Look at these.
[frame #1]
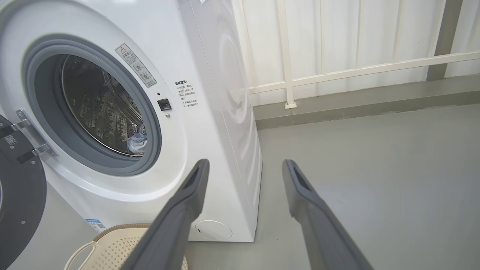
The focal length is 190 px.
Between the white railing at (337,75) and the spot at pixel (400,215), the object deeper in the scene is the white railing at (337,75).
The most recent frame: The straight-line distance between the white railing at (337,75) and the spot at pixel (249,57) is 49 cm.
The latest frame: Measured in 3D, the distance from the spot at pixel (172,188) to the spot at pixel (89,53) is 32 cm.
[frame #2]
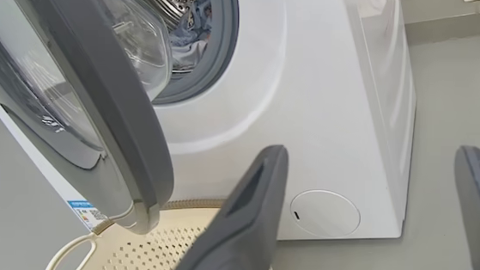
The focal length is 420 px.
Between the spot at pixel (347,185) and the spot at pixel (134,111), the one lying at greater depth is the spot at pixel (347,185).
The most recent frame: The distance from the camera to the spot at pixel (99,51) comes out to 30 cm.
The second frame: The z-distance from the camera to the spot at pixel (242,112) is 58 cm.
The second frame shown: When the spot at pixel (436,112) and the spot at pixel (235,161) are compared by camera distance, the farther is the spot at pixel (436,112).
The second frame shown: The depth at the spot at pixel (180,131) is 65 cm.
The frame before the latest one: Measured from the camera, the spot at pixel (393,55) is 96 cm away.
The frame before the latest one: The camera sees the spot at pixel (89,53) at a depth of 32 cm.
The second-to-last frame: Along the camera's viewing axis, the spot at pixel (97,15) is 28 cm out.
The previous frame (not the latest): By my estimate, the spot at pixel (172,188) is 45 cm from the camera.
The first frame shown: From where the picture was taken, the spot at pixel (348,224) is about 51 cm away.
